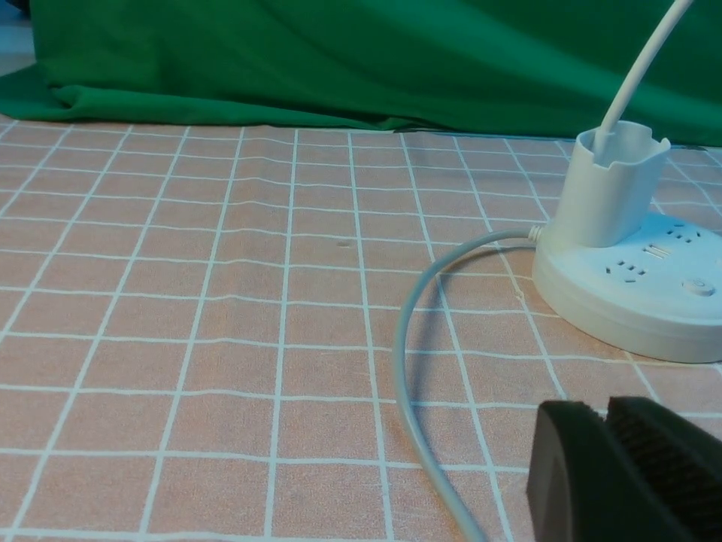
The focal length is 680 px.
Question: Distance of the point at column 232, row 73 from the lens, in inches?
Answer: 24.1

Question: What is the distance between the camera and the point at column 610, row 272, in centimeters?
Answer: 38.8

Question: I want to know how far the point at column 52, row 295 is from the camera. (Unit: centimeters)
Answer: 37.8

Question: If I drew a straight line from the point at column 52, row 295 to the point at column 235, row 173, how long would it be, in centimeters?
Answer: 19.2

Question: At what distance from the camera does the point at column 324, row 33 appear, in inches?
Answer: 23.3

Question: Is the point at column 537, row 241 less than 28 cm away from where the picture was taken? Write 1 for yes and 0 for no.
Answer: 0

